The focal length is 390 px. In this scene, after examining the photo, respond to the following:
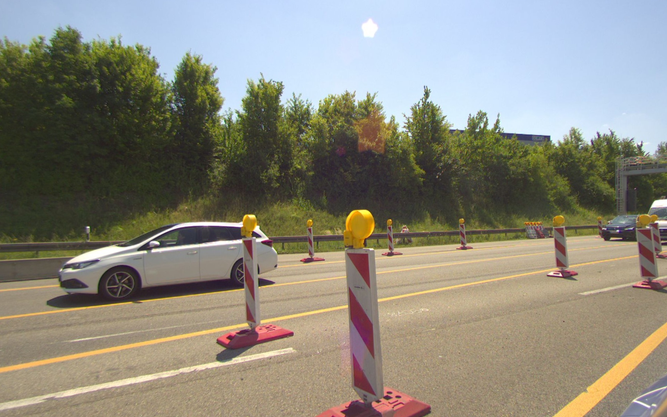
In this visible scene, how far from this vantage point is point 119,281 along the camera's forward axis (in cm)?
749

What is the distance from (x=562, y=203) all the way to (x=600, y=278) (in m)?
39.5

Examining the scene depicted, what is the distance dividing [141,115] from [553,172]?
1699 inches

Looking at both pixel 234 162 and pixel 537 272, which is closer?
pixel 537 272

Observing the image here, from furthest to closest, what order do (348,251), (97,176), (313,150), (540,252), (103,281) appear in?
(313,150) → (97,176) → (348,251) → (540,252) → (103,281)

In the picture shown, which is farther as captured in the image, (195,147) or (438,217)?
(438,217)

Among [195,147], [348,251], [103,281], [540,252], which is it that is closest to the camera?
[103,281]

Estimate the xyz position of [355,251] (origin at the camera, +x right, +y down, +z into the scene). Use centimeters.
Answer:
(110, 204, 1932)

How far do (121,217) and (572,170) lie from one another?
49352mm

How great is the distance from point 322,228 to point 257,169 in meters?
5.96

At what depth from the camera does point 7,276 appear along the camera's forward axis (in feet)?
33.3

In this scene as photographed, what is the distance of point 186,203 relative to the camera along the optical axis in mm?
22872

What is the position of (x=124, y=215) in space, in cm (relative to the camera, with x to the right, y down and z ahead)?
(-1101, 34, 2041)

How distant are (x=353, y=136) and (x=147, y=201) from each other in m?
15.4

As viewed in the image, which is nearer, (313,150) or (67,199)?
(67,199)

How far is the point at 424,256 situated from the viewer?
15826mm

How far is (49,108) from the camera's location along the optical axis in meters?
20.4

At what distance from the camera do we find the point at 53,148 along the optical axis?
66.1 ft

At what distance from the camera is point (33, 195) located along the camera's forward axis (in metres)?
19.6

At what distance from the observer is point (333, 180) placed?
30.6 m

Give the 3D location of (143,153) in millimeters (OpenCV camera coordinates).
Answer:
(-11903, -3327, 24263)

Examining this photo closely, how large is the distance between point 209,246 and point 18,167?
17.9 meters

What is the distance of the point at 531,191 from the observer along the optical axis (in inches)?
1619
